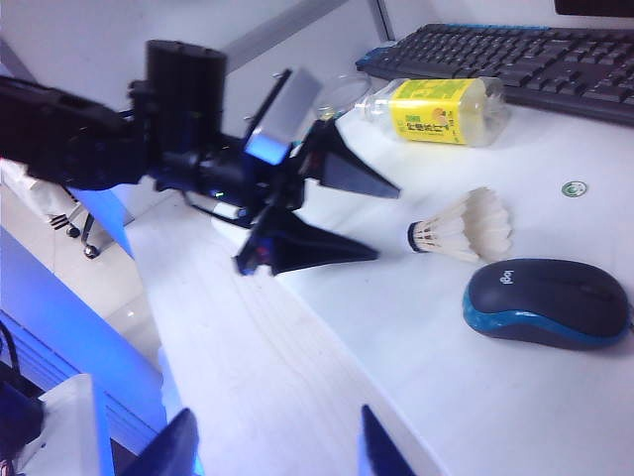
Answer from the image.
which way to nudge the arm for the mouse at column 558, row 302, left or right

Right

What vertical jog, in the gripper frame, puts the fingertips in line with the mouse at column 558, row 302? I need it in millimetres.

Down 94 millimetres

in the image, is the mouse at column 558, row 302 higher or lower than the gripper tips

Higher

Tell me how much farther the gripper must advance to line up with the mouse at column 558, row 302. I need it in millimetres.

151 millimetres

